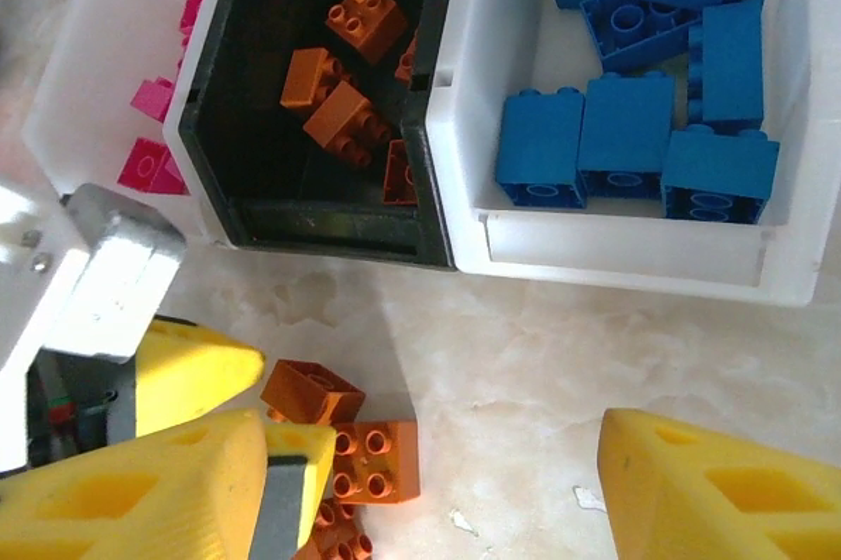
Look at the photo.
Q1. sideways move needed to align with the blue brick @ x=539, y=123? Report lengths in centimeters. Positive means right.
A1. 4.4

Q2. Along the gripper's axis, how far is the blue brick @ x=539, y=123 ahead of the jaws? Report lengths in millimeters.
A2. 148

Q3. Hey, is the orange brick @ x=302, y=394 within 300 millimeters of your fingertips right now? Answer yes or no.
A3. yes

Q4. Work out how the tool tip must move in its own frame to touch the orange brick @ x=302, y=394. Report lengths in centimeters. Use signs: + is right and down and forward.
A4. [-5.4, 9.3, 11.1]

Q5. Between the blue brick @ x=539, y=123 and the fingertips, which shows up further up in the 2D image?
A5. the blue brick @ x=539, y=123

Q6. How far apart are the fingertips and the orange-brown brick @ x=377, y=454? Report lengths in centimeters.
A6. 14.5

